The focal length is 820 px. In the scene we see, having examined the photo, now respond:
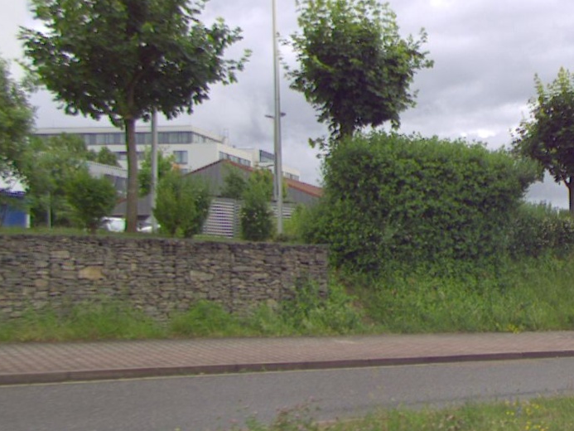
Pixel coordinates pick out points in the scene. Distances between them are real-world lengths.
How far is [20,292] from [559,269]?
12683 mm

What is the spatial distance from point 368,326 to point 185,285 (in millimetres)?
3296

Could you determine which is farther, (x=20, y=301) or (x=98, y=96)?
(x=98, y=96)

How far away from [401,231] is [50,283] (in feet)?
23.1

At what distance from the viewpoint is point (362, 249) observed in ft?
57.2

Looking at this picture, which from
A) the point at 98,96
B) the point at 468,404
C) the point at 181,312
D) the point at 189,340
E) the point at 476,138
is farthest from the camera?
the point at 476,138

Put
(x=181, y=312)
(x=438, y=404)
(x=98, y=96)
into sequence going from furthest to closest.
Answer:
(x=98, y=96), (x=181, y=312), (x=438, y=404)

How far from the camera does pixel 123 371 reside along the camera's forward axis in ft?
32.7

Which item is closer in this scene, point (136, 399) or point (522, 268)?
point (136, 399)

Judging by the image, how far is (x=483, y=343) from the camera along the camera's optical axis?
538 inches

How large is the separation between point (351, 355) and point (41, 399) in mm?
4465

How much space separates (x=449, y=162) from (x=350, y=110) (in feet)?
8.25

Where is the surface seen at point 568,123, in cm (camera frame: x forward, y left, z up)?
(2207, -775, 250)

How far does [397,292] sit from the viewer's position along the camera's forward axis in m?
16.4

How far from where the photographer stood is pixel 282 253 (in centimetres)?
1565

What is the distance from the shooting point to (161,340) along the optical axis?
41.8ft

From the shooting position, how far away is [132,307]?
46.5 feet

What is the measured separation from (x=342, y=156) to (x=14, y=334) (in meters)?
8.03

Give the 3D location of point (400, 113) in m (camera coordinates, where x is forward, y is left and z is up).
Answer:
(18.61, -2.56, 2.23)

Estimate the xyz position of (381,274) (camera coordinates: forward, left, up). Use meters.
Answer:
(17.22, -1.99, -1.19)

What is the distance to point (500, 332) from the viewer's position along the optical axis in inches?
611

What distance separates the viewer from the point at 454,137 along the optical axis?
712 inches

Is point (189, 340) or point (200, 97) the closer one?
point (189, 340)
